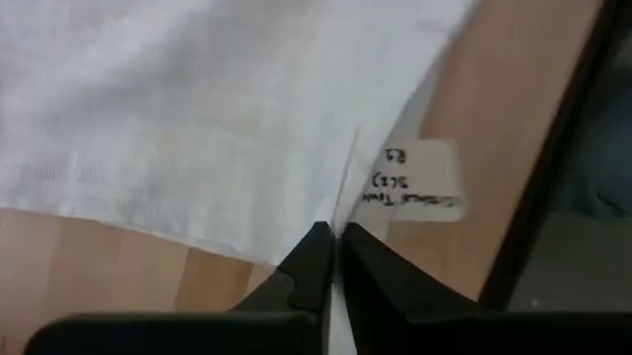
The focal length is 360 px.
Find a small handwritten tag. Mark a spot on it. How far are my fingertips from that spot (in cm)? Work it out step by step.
Where the fingertips would meet: at (337, 237), depth: about 11.0 cm
Small handwritten tag: at (417, 183), depth: about 23.4 cm
Ahead = object depth - fingertip depth = 23.4 - 11.0 = 12.4 cm
Right of the fingertips: about 6.4 cm
Down from the fingertips: about -1.4 cm
Total distance = sqrt(ahead^2 + right^2 + down^2) = sqrt(12.4^2 + 6.4^2 + (-1.4)^2) = 14.0 cm
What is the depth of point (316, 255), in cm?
8.1
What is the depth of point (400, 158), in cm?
23.2
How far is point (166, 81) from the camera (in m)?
0.230
